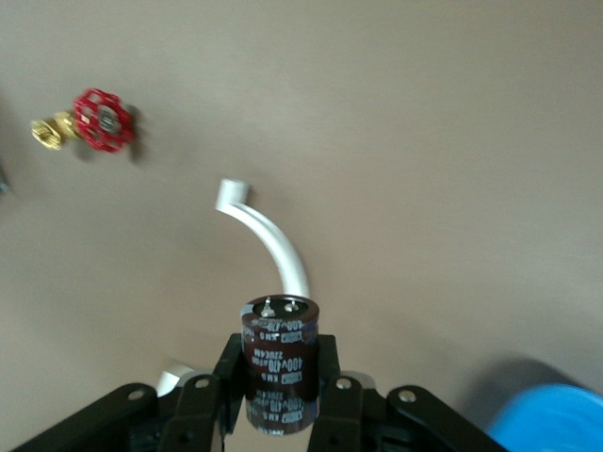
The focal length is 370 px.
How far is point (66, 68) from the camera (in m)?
0.336
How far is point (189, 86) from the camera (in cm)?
30.8
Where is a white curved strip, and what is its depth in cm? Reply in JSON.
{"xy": [231, 200], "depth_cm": 28.2}
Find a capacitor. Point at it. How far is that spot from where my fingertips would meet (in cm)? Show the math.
Where the fingertips would meet: at (281, 367), depth ≈ 16.4 cm
Capacitor: at (279, 322), depth ≈ 12.7 cm
Ahead = object depth - fingertip depth = 12.7 - 16.4 = -3.7 cm
Right of the fingertips ≈ 0.2 cm
Down from the fingertips ≈ -3.0 cm
Total distance = √(ahead² + right² + down²) = √((-3.7)² + 0.2² + (-3.0)²) = 4.8 cm
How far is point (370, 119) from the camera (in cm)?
27.6
